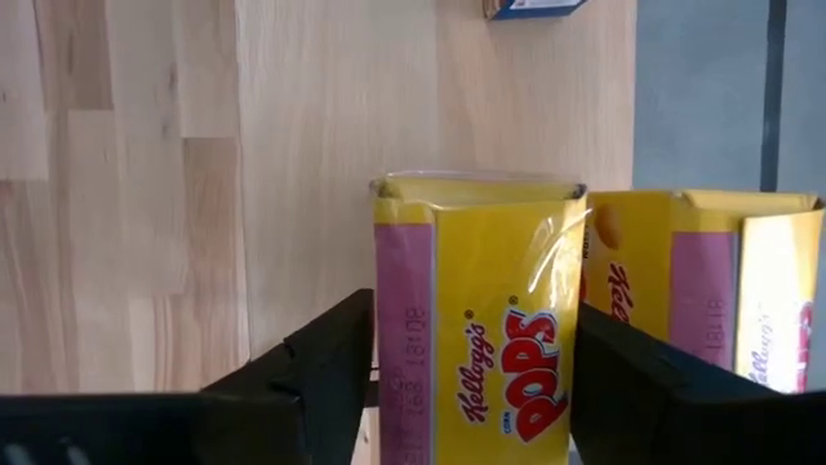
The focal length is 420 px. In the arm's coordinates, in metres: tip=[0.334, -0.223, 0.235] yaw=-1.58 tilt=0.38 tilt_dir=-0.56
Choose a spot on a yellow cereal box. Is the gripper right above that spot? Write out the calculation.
Yellow cereal box: at (480, 234)
Going straight down, the gripper lands at: (462, 303)
Error right in the picture ~ -0.007 m (measured parallel to the ground, though from here the point appears right of the landing spot)
Error up in the picture ~ 0.020 m
Picture right, in the arm's axes = (cos(yaw), sin(yaw)) = (cos(-1.58), sin(-1.58)) = (-0.009, -1.000)
Picture up, in the arm's axes = (-sin(yaw), cos(yaw)) = (1.000, -0.009)
Move = error right * picture right + error up * picture up = -0.007 * (-0.009, -1.000) + 0.020 * (1.000, -0.009) = (0.020, 0.007) m
Target = tip + move = (0.334, -0.223) + (0.020, 0.007) = (0.354, -0.216) m
Length of the move = sqrt(0.020**2 + 0.007**2) = 0.021 m
Lined up (within 0.02 m)? 0.021 >= 0.02, so no
